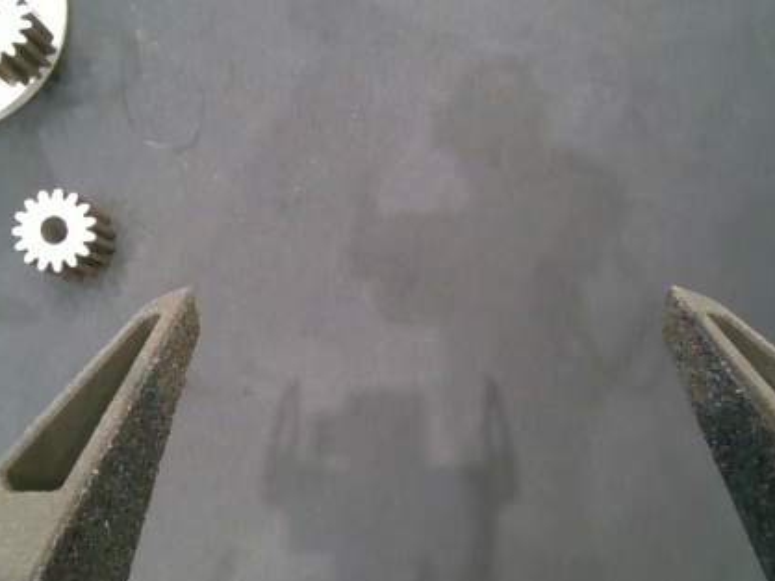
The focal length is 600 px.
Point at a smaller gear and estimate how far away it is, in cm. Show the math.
Location: (62, 231)
Endpoints: (54, 272), (75, 193)
Span in pixels = sqrt((75 - 54)^2 + (272 - 193)^2) = 82 px
Actual span: about 4.1 cm
Depth = focal length * actual span / span in pixels = 600 * 4.1 / 82 = 30.0 cm
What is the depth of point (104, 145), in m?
0.327
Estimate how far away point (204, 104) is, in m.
0.329
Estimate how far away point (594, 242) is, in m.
0.324
